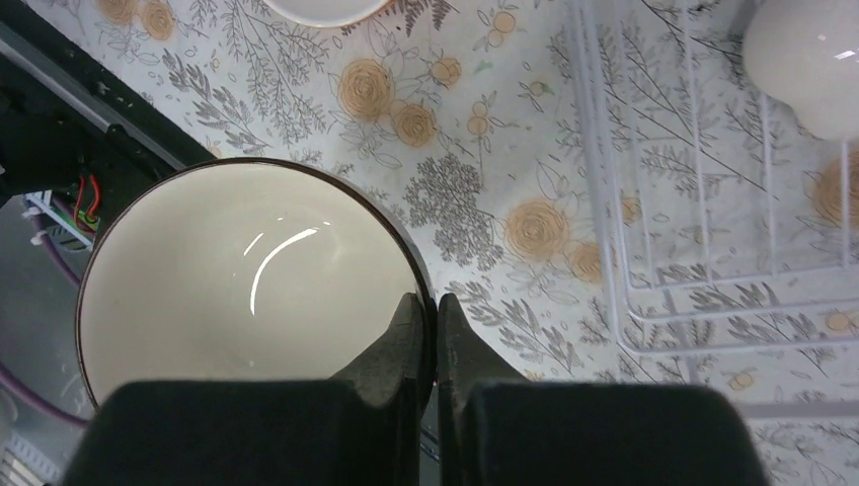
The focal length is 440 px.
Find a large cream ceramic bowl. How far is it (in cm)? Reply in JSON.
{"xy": [251, 270], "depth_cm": 16.7}
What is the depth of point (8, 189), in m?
0.319
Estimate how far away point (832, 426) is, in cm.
26.8
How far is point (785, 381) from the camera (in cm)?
26.9
